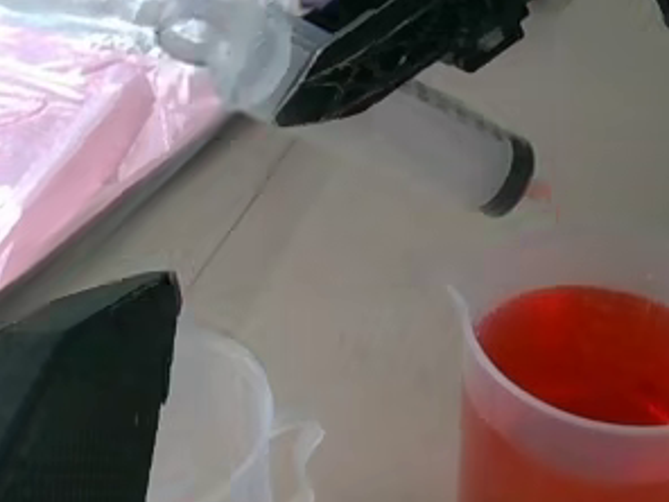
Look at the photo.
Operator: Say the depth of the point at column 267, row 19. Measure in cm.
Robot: About 29.4 cm
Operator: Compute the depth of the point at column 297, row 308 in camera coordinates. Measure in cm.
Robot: About 42.9 cm
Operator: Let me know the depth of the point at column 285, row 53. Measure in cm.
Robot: About 29.0 cm
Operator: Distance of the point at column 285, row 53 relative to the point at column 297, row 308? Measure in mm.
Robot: About 166 mm
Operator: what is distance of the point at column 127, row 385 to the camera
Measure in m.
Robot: About 0.085 m
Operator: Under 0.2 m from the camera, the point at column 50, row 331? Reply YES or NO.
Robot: YES
